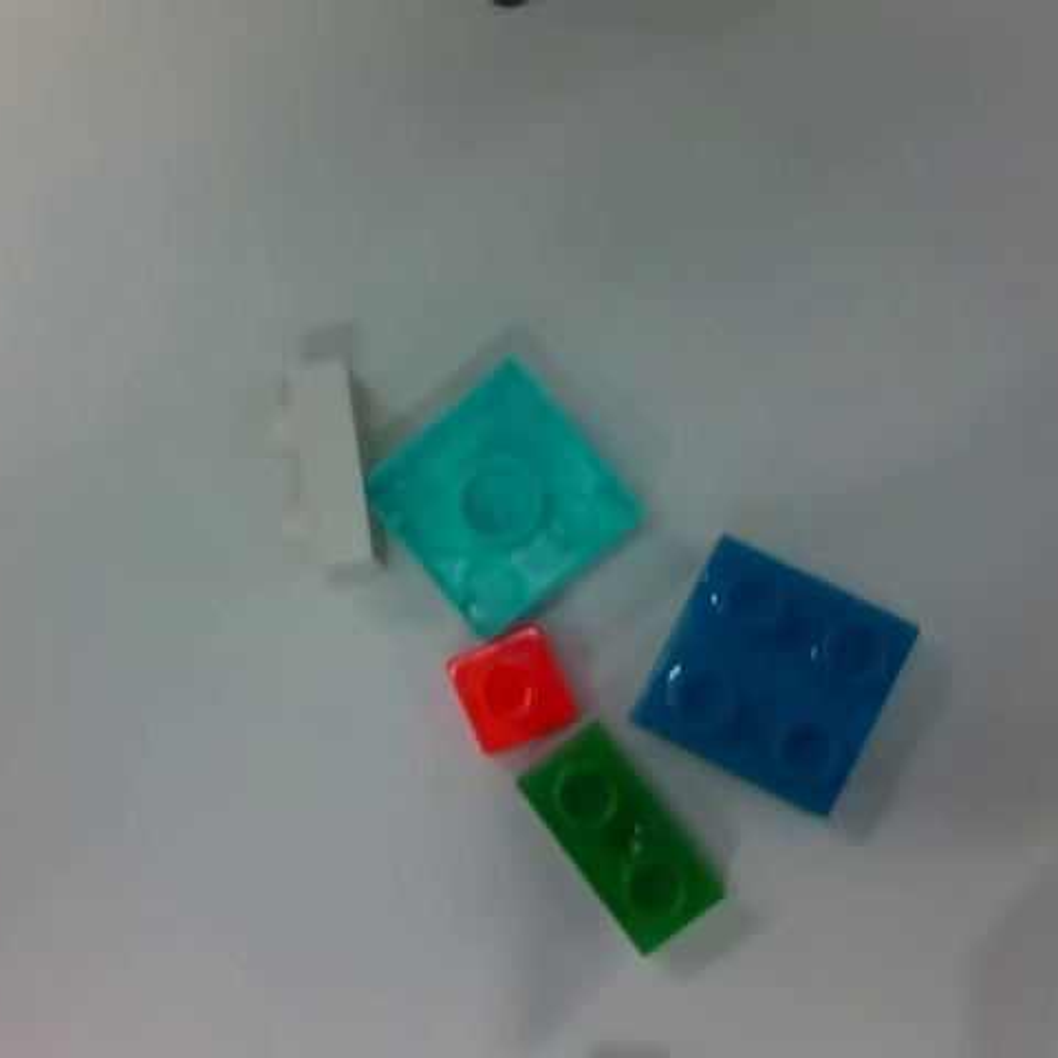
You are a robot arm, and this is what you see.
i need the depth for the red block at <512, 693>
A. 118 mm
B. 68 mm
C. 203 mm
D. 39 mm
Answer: C. 203 mm
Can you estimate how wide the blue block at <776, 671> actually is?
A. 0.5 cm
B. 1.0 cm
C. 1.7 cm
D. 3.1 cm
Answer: D. 3.1 cm
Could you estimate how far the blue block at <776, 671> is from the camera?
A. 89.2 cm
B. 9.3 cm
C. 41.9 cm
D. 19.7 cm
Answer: D. 19.7 cm
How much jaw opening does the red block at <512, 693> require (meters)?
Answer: 0.015 m.
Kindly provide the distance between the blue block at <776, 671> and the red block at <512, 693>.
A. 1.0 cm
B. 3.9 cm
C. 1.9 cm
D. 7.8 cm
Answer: B. 3.9 cm
